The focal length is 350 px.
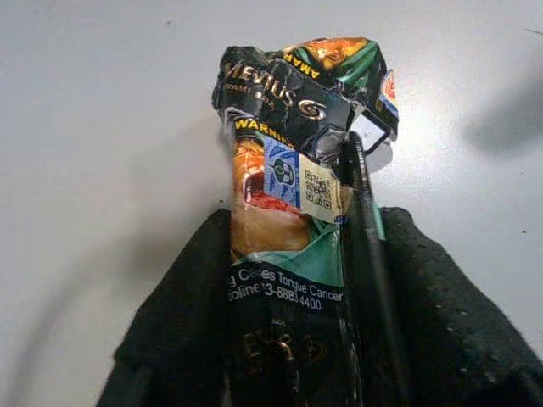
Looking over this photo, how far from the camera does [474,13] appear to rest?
0.149 metres

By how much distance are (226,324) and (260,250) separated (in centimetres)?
1.8

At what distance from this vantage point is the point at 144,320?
63mm

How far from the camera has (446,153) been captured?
0.122 meters

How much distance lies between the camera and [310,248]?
0.086 metres

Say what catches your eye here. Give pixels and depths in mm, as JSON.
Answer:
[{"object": "pack", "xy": [298, 186], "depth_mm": 95}]

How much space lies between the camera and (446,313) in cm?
6.1

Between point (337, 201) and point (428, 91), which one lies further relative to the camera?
point (428, 91)

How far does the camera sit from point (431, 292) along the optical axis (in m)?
0.065

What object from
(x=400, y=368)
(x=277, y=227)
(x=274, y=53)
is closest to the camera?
(x=400, y=368)

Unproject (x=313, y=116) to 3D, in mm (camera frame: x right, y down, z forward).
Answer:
(12, -26, 107)

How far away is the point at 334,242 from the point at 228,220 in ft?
0.091

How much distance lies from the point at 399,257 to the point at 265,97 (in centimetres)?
5.8

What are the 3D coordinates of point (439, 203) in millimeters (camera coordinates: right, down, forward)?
(55, 1, 115)

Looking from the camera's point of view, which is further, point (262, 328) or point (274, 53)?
point (274, 53)

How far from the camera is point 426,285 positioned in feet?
0.218

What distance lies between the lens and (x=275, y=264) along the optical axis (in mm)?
80
